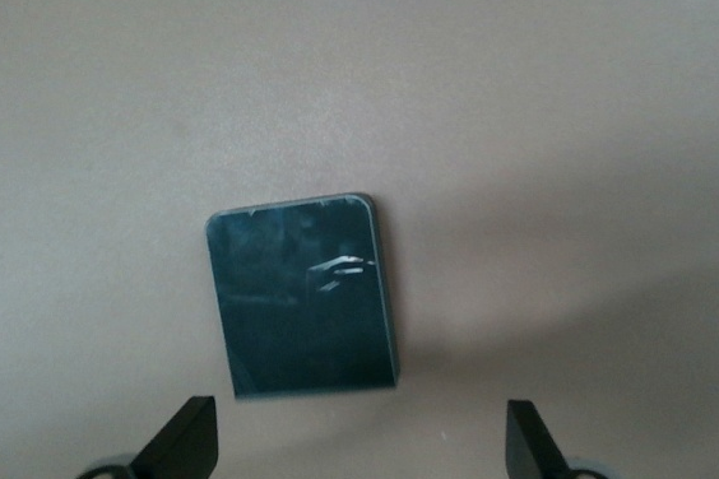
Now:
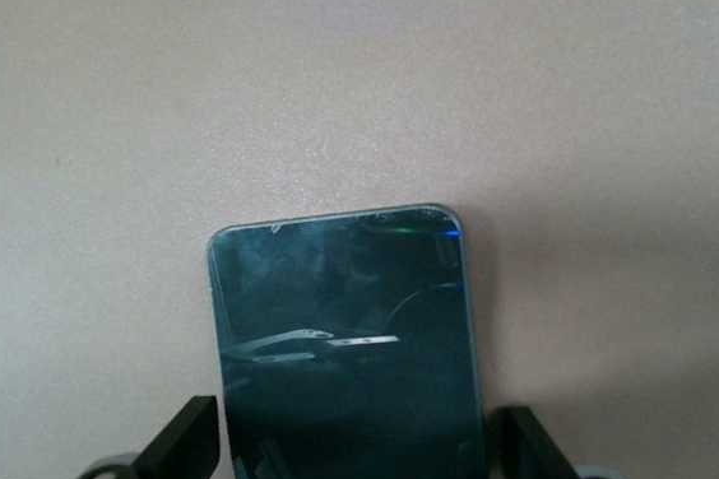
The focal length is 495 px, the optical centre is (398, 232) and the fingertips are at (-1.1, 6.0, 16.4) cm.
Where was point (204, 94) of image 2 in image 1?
[196, 117]
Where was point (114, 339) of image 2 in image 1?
[138, 293]
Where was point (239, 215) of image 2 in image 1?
[224, 203]
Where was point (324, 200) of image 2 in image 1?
[283, 191]
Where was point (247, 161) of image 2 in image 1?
[229, 165]
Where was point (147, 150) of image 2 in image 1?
[155, 158]
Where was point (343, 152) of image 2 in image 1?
[295, 158]
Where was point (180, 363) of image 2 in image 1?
[187, 307]
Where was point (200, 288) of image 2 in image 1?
[200, 254]
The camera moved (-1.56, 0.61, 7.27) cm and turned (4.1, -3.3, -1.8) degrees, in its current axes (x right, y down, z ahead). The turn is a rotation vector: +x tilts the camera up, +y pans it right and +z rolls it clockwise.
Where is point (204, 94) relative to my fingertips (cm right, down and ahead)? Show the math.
In image 1: (196, 117)
Lens distortion: small
With the camera's turn undone = (196, 117) rotated by (-4.1, 3.3, 1.8) degrees = (234, 150)
Parallax in y = 150 - 94 = 56 px
Pixels from centre = 150 - 232 = -82 px
Depth = (focal length × move down - pixels from centre × move ahead) / parallax = (495 × 0.61 - (-82) × 7.27) / 56 = (301.95 - (-596.14)) / 56 = 898.09 / 56 = 16.0 cm
Right of the camera = (x - centre x) × depth / focal length = (204 - 398) × 16.0 / 495 = -6.3 cm
Down from the camera = (y - centre y) × depth / focal length = (94 - 232) × 16.0 / 495 = -4.5 cm
Offset = (right, down, depth) - fingertips = (-6.3, -4.5, 16.0) - (-1.1, 6.0, 16.4) = (-5.2, -10.5, -0.4) cm
Between the fingers? no
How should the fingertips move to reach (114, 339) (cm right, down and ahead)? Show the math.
In image 1: (138, 293)
Lens distortion: small
With the camera's turn undone = (138, 293) rotated by (-4.1, 3.3, 1.8) degrees = (169, 319)
Parallax in x = 169 - 114 = 55 px
Pixels from centre = 169 - 398 = -229 px
Depth = (focal length × move right - pixels from centre × move ahead) / parallax = (495 × (-1.56) - (-229) × 7.27) / 55 = (-772.2 - (-1664.83)) / 55 = 892.63 / 55 = 16.2 cm
Right of the camera ≈ -9.5 cm
Down from the camera ≈ 3.5 cm
Offset = (right, down, depth) - fingertips = (-9.5, 3.5, 16.2) - (-1.1, 6.0, 16.4) = (-8.4, -2.5, -0.2) cm
Between the fingers? no
